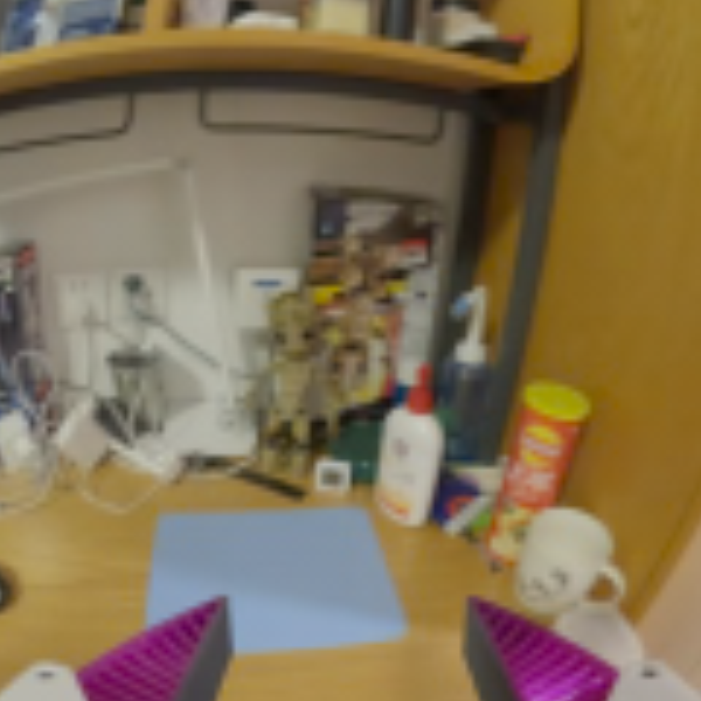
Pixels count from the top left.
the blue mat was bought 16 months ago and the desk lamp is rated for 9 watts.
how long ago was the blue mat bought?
the blue mat was bought 16 months ago.
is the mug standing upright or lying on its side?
it looks tilted in the view, but it's standing upright.
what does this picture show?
a cluttered wooden desk with a blue mat, a white bottle with a red top, an orange can, a mug, a lamp and tangled cables, with two purple-lined gripper fingers at the bottom edge.
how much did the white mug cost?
can't tell from a photo
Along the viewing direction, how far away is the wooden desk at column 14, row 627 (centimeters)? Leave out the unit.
38.5
